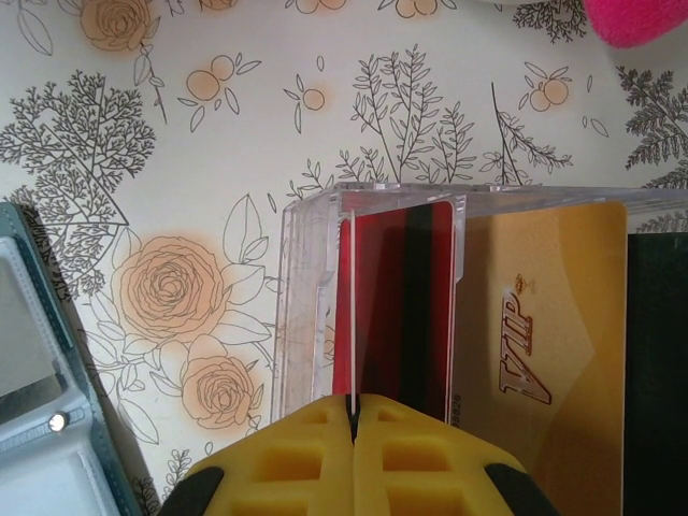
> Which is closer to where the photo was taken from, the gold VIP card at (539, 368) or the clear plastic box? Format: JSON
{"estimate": "gold VIP card"}
